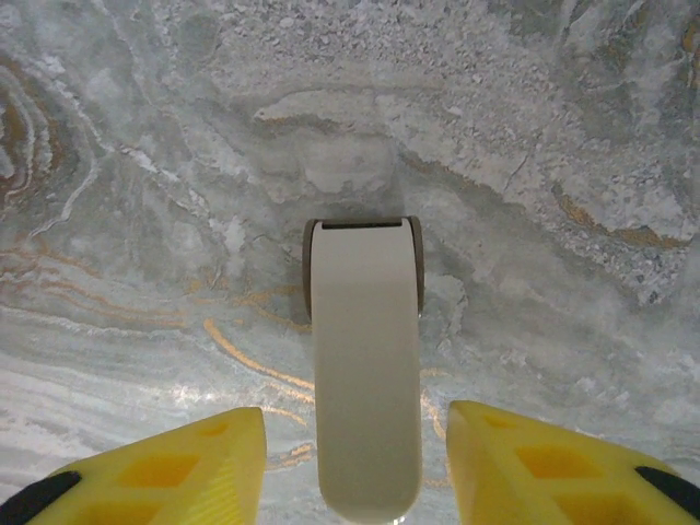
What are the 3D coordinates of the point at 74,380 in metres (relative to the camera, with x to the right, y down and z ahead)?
(-0.086, 0.036, 0.132)

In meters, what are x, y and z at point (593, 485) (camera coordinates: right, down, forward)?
(0.034, 0.031, 0.059)

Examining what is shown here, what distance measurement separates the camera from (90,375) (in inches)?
5.16

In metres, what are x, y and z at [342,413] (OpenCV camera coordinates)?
(-0.002, 0.032, 0.091)

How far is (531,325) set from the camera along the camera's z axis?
0.121 meters

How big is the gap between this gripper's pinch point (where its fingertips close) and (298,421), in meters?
0.043

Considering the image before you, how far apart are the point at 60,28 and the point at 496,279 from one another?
5.27 inches

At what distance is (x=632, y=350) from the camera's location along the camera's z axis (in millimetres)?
121

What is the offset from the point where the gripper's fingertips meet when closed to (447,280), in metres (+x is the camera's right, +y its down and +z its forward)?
(0.026, -0.031, 0.026)

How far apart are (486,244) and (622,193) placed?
0.038 metres

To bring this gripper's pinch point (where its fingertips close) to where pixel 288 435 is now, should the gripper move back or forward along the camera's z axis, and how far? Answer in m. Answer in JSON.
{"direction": "forward", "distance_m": 0.038}

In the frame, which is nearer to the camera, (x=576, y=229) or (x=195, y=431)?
(x=195, y=431)

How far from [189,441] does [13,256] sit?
0.093 m

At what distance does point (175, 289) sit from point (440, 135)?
8.6cm

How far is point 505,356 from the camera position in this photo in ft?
0.403

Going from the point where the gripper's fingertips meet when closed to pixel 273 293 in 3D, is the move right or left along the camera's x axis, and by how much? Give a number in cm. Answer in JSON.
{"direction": "left", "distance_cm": 2.3}

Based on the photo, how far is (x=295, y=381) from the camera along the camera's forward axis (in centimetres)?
12.8

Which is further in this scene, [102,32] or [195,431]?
[102,32]

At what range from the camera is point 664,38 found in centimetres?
10.4

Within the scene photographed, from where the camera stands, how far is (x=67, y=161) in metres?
0.118

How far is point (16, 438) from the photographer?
13.7cm

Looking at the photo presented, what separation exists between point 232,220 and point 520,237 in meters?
0.079

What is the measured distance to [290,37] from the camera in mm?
108

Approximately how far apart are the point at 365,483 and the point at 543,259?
7.4 cm

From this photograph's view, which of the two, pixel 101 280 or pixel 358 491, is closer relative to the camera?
pixel 358 491
